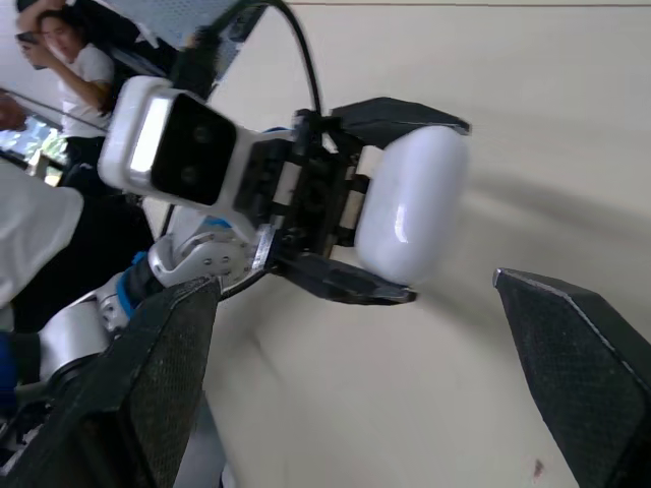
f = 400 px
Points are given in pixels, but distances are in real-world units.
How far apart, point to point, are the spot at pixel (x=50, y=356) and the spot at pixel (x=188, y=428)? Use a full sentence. The estimated distance from the spot at pixel (x=188, y=428) to the spot at pixel (x=50, y=356) is 31.8 cm.
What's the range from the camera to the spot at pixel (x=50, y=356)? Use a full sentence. The distance between the camera and the spot at pixel (x=50, y=356) comes out to 32.1 cm.
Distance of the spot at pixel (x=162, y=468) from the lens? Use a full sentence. The distance between the lens and the spot at pixel (x=162, y=468) is 6.6 cm.
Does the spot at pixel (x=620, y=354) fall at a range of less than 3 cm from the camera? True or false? false
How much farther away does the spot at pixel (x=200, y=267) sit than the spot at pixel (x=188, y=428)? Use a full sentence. The camera's distance to the spot at pixel (x=200, y=267) is greater than its distance to the spot at pixel (x=188, y=428) by 22.4 cm.
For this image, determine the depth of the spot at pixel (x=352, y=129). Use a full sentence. Relative to the camera, the spot at pixel (x=352, y=129) sits at a depth of 17.2 cm.
